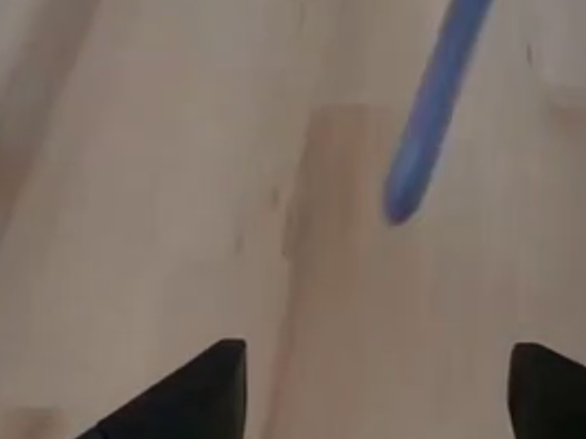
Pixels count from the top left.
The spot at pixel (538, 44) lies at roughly 30.9 centimeters from the camera.
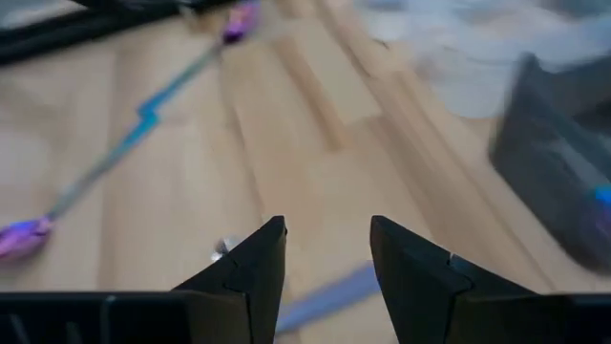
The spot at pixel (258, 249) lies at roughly 7.7 centimeters from the camera.
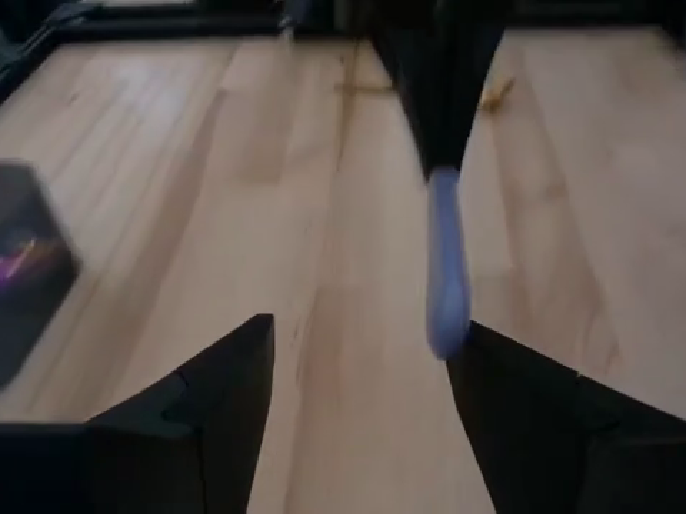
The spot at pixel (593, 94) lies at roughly 44.8 centimeters from the camera.
